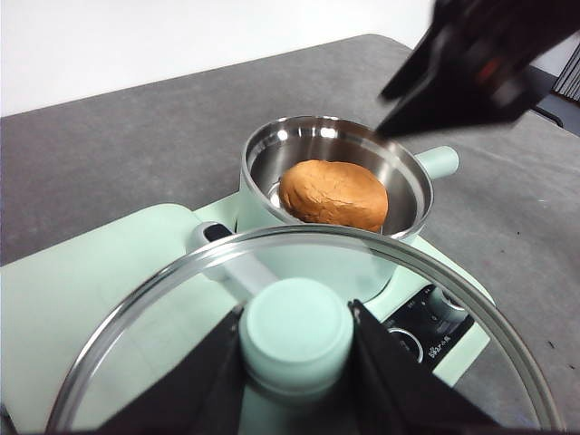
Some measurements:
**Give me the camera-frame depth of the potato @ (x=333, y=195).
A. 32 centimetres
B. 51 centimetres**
A.

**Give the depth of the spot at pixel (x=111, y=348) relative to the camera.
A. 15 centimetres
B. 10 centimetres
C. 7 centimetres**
A.

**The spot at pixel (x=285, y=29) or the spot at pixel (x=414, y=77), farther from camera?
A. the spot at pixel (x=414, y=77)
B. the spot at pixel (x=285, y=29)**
B.

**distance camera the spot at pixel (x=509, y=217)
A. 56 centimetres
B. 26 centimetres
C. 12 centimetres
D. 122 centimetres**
A.

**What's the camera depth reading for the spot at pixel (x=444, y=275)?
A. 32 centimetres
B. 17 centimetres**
B.

